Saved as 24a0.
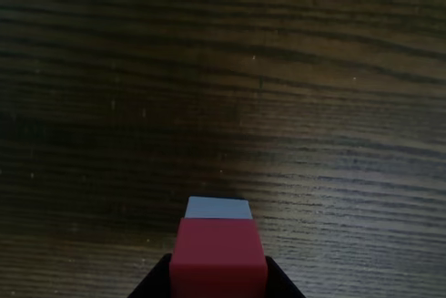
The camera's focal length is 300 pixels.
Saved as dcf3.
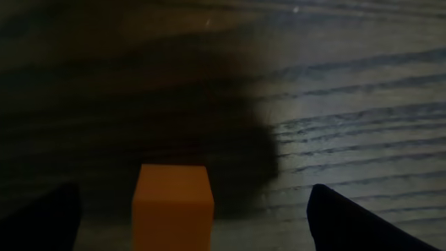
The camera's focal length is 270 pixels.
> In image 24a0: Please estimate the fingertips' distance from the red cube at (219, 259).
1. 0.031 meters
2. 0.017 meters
2
